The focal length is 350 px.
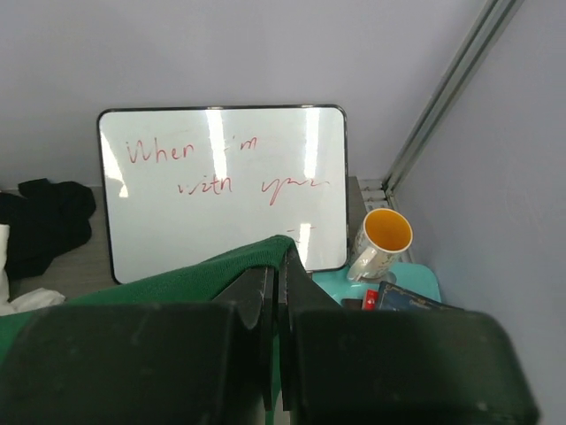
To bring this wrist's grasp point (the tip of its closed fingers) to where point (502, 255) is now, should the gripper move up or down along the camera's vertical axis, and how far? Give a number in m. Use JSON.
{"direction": "down", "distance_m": 0.047}

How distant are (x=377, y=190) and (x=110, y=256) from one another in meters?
0.575

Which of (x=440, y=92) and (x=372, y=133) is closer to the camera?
(x=440, y=92)

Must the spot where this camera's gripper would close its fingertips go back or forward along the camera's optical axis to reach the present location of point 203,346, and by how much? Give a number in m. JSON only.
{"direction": "back", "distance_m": 0.116}

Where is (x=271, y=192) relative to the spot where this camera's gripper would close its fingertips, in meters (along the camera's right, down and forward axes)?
(-0.019, -0.052, 0.457)

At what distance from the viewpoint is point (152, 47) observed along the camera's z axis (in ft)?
1.578

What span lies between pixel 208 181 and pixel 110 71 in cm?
21.7

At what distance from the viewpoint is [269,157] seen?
598 millimetres

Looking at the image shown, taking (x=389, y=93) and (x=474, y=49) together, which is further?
(x=389, y=93)

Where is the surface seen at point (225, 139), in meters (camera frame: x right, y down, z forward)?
(-0.099, -0.122, 0.584)

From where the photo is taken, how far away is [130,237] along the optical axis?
58.0cm

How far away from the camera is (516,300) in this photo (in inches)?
19.45

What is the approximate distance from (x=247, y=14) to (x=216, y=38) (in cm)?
5.5

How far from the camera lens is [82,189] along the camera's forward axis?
68.1cm

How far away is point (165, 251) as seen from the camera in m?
0.591

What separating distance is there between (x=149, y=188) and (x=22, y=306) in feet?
0.907

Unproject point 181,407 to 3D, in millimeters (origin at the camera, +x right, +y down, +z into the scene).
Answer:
(-9, 17, 29)

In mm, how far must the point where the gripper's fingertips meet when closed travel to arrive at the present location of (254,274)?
44

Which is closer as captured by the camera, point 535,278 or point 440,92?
point 535,278

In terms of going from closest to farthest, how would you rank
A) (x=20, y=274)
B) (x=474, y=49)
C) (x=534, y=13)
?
1. (x=534, y=13)
2. (x=474, y=49)
3. (x=20, y=274)

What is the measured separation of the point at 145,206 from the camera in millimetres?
578

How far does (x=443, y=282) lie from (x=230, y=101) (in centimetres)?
51.4

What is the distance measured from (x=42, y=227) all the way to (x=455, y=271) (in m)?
0.735

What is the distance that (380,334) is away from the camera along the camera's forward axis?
0.033 m

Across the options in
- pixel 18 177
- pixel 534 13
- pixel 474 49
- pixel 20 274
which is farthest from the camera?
pixel 18 177

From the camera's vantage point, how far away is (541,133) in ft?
1.455

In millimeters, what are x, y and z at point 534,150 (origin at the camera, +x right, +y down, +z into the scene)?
(332, -81, 455)
